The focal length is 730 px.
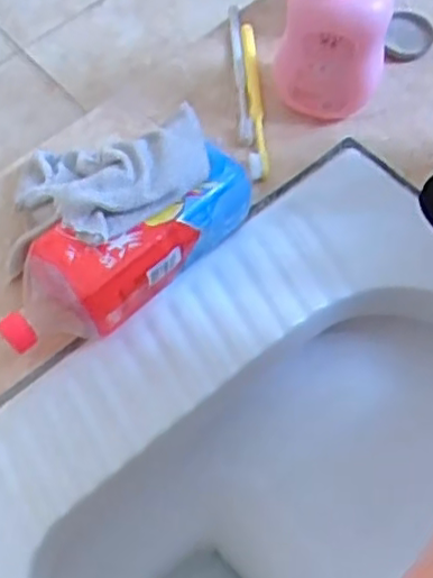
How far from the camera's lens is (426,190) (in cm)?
37.6

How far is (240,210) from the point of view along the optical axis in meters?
0.608

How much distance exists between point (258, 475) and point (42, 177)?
1.069 feet

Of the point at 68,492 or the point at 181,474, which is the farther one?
the point at 181,474

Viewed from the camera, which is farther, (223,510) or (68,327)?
(223,510)

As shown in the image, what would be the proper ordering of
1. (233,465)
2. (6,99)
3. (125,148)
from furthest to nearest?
(6,99)
(233,465)
(125,148)

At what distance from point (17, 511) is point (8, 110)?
619 mm

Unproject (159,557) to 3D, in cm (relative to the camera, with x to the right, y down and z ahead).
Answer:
(-5.0, 24.1, 63.5)

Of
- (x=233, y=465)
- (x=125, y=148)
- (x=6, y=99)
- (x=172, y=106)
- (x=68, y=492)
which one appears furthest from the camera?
(x=6, y=99)

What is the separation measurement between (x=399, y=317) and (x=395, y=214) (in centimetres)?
9.3

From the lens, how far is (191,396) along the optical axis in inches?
22.30

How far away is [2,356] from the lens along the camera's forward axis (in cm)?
57.3

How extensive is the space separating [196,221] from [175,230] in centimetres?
1.8

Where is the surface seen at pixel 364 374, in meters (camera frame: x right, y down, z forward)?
(0.125, 0.074, 0.640)

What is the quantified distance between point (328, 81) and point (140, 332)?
0.277m

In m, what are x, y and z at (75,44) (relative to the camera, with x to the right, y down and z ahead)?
(-0.198, -0.338, 1.024)

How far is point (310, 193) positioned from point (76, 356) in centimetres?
25.8

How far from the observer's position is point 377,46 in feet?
2.107

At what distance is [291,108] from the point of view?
0.704 meters

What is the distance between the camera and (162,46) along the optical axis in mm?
1047

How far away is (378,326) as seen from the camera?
25.09 inches

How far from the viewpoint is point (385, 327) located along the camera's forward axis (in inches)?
25.10

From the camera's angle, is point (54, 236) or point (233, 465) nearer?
point (54, 236)
